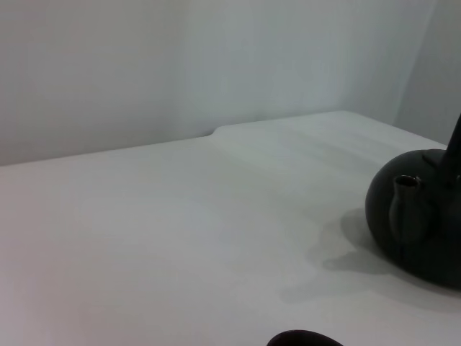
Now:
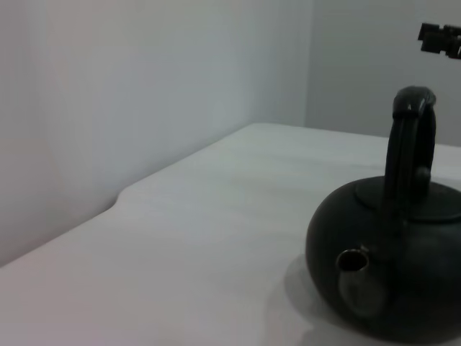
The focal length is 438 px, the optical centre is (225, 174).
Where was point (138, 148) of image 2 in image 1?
[240, 97]
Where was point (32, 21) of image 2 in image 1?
out of view
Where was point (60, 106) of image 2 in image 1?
[195, 40]
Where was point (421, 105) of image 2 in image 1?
out of view
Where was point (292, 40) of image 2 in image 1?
[399, 42]
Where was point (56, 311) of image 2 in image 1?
[160, 187]
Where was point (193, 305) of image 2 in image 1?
[263, 213]
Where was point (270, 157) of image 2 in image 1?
[350, 138]
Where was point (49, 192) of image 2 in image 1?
[167, 108]
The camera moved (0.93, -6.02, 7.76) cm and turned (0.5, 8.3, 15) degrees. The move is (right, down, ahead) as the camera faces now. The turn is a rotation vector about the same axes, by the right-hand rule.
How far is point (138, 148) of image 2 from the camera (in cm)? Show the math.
Same point in image 1: (240, 97)
Lens distortion: small
Without the rotation = (240, 97) rotated by (-0.5, -8.3, -15) degrees = (157, 107)
Shift in y = 107 - 148 = -41 px
Pixels from centre = 107 - 174 = -67 px
Depth = (focal length · move down - pixels from centre · move ahead) / shift = (438 · (-6.02) - (-67) · 7.76) / (-41) = (-2636.76 - (-519.92)) / (-41) = -2116.84 / (-41) = 51.6 cm
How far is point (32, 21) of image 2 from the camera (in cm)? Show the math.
Same point in image 1: out of view, so can't triangulate
Depth by eye ≈ 36.3 cm
